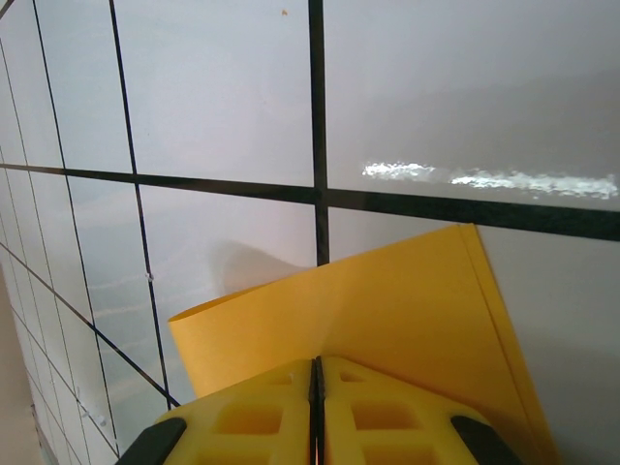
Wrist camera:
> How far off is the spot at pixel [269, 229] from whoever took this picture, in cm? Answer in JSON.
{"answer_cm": 9.9}
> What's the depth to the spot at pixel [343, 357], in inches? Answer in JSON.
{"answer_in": 3.4}
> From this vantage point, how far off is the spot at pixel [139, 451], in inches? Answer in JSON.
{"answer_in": 2.2}
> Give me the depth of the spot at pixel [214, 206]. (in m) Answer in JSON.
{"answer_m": 0.115}
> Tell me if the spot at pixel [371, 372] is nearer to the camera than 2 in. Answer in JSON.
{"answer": false}
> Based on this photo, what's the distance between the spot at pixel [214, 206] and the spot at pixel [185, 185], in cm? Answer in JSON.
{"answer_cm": 1.8}
